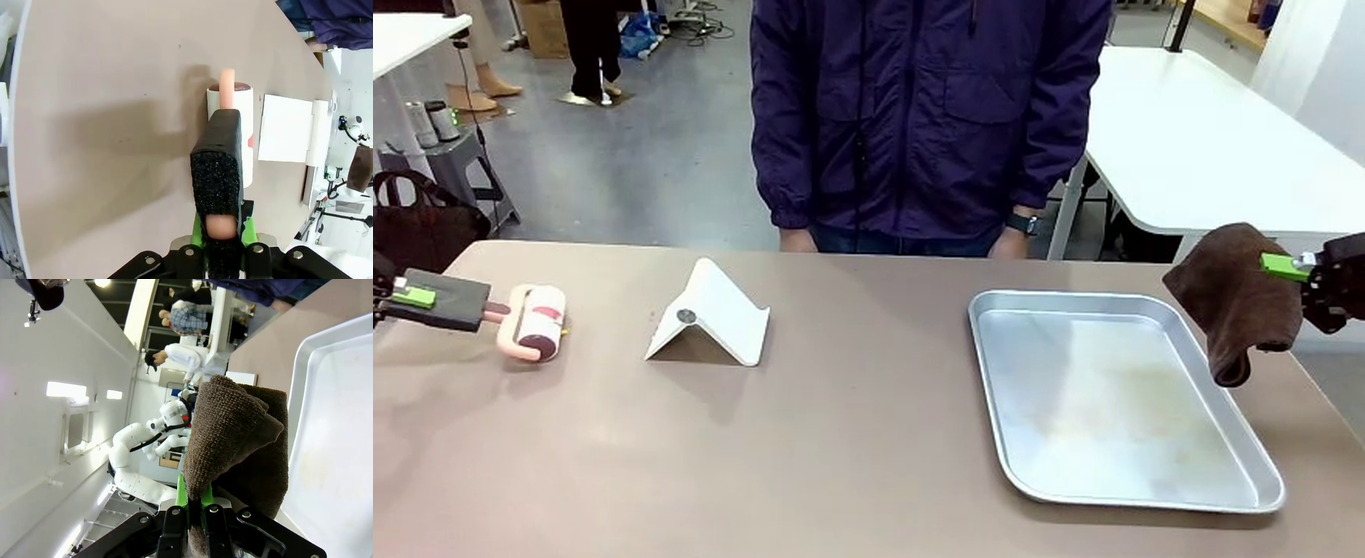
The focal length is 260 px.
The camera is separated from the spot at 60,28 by 0.4 ft.
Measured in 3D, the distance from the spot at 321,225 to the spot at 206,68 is 9.9 ft.
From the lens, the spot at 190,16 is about 0.7 ft away.
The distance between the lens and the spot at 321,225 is 8.6 ft.
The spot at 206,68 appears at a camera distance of 0.8 ft.
